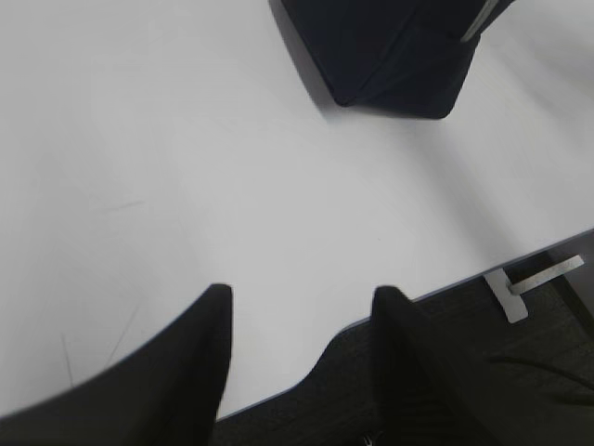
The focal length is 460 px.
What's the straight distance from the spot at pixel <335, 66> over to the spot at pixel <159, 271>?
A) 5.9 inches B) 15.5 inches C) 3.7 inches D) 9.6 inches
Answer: D
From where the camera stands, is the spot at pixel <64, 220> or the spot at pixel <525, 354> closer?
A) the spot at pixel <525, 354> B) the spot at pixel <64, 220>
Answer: B
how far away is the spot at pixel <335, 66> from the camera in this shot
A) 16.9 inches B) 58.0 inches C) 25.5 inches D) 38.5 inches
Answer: A
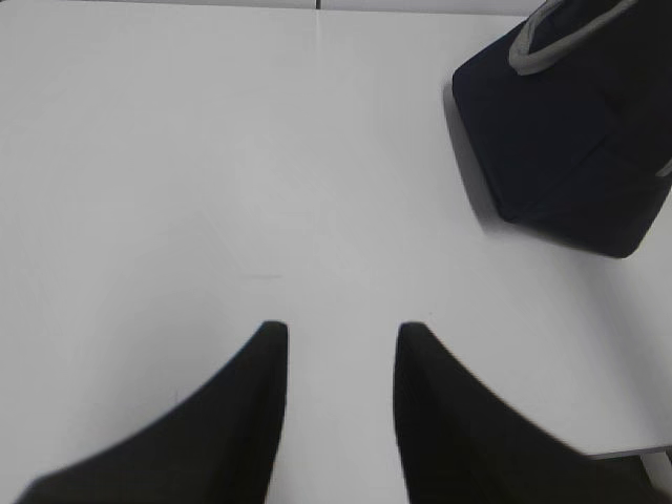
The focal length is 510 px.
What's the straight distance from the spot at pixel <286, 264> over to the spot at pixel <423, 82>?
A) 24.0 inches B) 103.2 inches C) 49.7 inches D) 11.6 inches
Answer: D
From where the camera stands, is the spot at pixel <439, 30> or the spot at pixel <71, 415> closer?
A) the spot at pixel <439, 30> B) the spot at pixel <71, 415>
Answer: B
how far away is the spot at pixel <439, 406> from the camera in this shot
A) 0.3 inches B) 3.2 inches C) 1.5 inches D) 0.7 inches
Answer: B
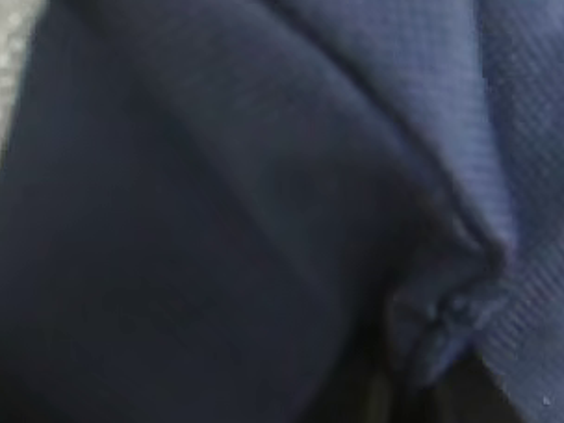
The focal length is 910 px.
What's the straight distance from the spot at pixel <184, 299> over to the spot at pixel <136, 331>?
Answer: 0.4 inches
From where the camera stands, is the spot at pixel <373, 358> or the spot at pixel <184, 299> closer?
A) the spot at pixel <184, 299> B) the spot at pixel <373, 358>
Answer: B
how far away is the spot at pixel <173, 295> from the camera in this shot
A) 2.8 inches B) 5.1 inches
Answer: B
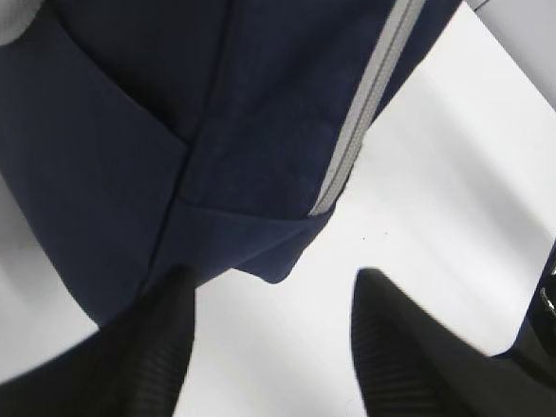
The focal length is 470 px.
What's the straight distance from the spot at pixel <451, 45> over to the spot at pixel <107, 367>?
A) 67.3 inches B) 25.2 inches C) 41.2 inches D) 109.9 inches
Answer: B
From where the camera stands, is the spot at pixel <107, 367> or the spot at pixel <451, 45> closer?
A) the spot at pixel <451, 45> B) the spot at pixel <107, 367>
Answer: B
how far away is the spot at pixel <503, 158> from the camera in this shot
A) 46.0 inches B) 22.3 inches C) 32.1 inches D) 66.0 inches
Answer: B
